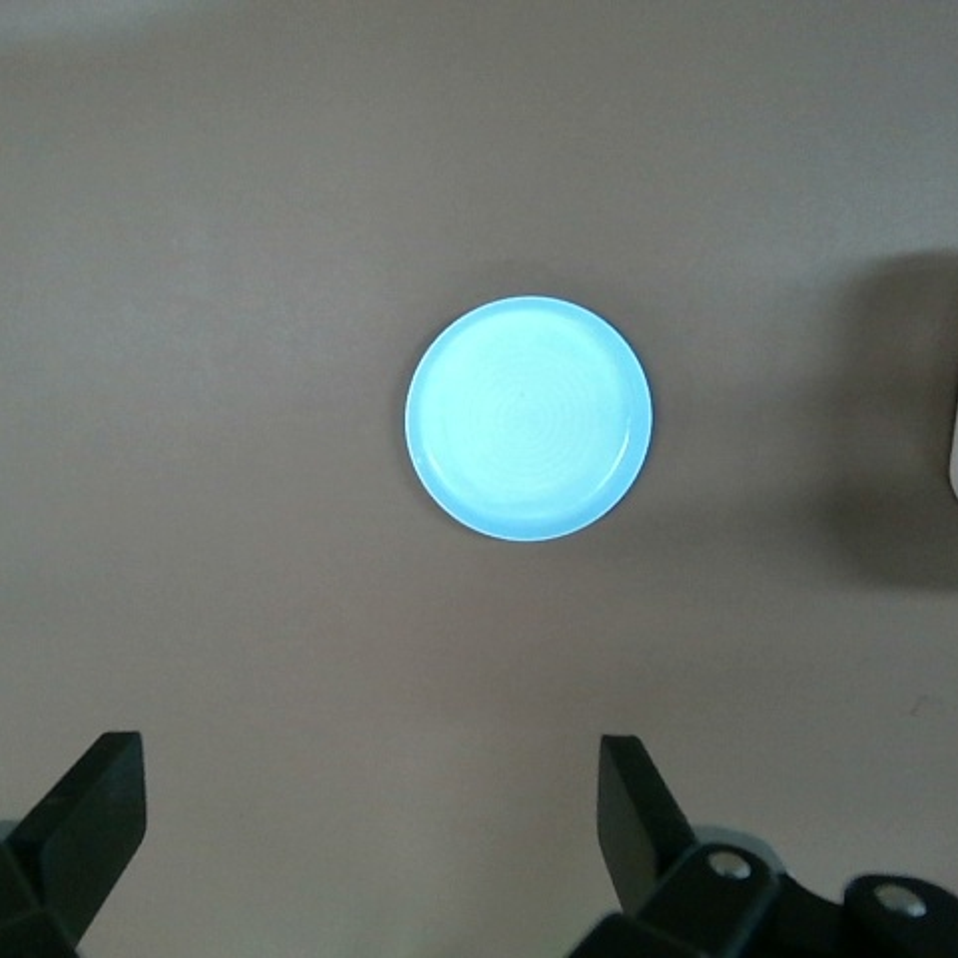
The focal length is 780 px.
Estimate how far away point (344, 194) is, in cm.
58.7
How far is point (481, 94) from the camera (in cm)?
56.7
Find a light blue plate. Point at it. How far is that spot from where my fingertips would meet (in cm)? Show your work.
Where the fingertips would meet: at (370, 780), depth ≈ 16.4 cm
Light blue plate: at (529, 404), depth ≈ 59.8 cm
Forward = object depth − fingertip depth = 59.8 − 16.4 = 43.4 cm
Right of the fingertips ≈ 9.6 cm
Down from the fingertips ≈ -12.7 cm
Straight-line distance = √(forward² + right² + down²) = √(43.4² + 9.6² + (-12.7)²) = 46.2 cm
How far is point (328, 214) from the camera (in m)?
0.591
